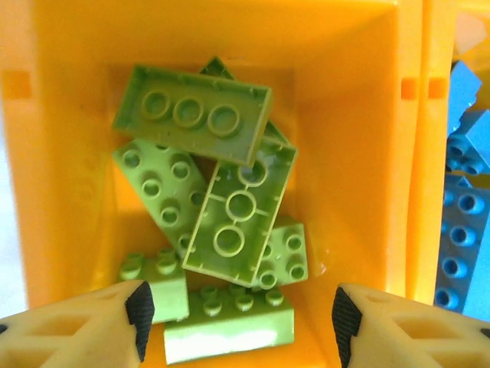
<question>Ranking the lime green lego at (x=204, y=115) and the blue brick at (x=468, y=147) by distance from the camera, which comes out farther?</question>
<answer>blue brick</answer>
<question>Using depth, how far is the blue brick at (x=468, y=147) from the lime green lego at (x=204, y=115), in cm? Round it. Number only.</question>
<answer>15</answer>
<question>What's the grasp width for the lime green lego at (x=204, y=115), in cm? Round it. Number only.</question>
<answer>3</answer>
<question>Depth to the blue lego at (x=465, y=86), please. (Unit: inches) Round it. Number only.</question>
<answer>6</answer>
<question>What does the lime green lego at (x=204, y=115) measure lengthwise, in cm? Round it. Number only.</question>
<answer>6</answer>
